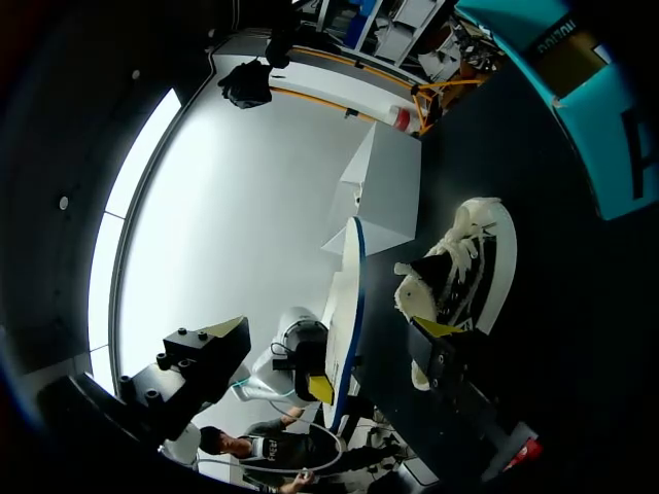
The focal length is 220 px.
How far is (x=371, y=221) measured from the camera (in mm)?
428

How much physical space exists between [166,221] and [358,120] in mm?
1963

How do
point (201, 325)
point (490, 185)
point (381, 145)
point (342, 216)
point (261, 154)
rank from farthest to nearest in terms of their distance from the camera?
point (261, 154) → point (201, 325) → point (342, 216) → point (381, 145) → point (490, 185)

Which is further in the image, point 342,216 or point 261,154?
point 261,154

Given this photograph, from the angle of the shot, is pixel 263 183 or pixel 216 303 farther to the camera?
pixel 263 183

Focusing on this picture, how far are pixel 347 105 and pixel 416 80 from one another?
84.2 centimetres

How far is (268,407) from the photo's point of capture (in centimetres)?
143.7

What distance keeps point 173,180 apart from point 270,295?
4.437 ft

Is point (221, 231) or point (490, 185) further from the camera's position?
point (221, 231)

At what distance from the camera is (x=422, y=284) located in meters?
0.187

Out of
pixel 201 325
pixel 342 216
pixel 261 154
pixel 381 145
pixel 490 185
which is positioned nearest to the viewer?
pixel 490 185

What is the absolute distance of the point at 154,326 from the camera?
130.7 cm

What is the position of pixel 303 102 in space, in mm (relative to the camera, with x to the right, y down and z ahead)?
(-261, -1375, 1750)

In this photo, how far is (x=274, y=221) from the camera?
5.329 ft

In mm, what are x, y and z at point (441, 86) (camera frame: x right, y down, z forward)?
(1108, -1585, 1522)

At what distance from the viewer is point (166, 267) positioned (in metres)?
1.408

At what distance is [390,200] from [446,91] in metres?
2.034

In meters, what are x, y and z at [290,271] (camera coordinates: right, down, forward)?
(-0.299, 0.196, 1.622)

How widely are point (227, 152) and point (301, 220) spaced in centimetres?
91.2

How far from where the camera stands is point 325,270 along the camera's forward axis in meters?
1.678

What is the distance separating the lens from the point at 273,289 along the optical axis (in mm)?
1582

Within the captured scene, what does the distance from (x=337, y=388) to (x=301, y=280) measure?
1.479 metres

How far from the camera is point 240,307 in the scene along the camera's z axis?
151.4 cm
